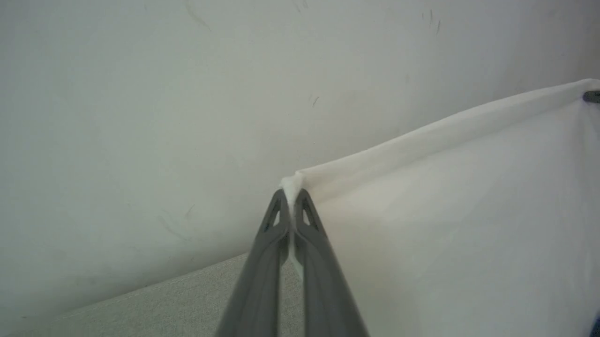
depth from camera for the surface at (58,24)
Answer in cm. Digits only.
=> 17.4
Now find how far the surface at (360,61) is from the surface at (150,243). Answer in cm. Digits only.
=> 40.0
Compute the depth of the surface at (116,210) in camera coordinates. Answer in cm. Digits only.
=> 30.6
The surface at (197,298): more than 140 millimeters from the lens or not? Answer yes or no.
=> Yes
